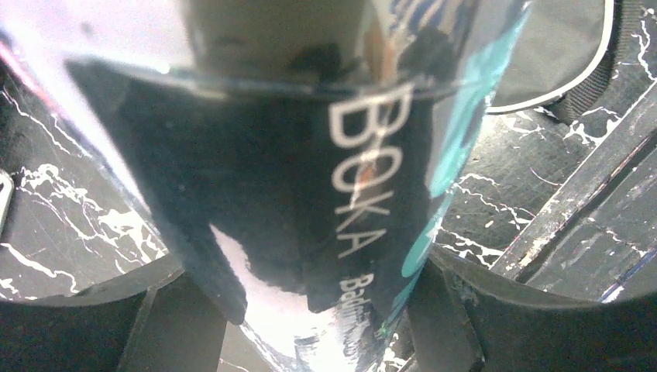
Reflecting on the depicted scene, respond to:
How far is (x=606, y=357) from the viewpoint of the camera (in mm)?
44

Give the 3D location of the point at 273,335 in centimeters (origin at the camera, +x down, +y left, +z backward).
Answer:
(4.2, 1.4, -9.8)

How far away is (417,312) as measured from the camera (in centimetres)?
11.6

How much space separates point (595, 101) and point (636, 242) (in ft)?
0.420

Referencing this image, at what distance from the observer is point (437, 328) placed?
0.098 meters

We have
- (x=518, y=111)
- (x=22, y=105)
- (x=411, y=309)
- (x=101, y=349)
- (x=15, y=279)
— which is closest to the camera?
(x=101, y=349)

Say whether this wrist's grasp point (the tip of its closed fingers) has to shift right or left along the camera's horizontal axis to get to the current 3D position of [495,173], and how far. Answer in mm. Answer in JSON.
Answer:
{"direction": "right", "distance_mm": 139}

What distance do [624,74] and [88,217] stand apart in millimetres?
443

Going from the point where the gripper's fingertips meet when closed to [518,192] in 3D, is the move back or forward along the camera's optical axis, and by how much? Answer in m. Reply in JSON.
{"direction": "forward", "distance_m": 0.117}

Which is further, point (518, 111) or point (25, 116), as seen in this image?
point (25, 116)

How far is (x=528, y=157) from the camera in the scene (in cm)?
25.8

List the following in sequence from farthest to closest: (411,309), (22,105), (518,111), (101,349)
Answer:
(22,105), (518,111), (411,309), (101,349)

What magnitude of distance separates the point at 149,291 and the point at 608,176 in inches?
12.86

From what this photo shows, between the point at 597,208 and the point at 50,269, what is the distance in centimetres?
49.0

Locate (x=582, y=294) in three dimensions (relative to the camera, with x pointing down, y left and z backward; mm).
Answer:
(91, -227, -290)

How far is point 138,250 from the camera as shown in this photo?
0.305 metres

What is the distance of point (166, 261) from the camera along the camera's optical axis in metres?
0.098

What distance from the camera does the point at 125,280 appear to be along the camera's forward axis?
8.2 centimetres

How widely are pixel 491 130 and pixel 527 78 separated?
44 mm

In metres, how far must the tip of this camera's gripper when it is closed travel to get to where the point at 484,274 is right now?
0.076

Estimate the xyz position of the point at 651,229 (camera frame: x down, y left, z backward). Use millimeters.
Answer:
(32, -268, -270)

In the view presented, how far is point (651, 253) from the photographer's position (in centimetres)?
27.4

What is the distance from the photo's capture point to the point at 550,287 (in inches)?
11.49

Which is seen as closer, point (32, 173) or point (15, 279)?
point (32, 173)

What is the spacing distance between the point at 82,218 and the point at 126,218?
0.043 metres

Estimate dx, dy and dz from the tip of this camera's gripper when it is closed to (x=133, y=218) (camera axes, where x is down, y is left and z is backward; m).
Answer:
(0.008, 0.165, -0.146)

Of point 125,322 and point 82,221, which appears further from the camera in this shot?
point 82,221
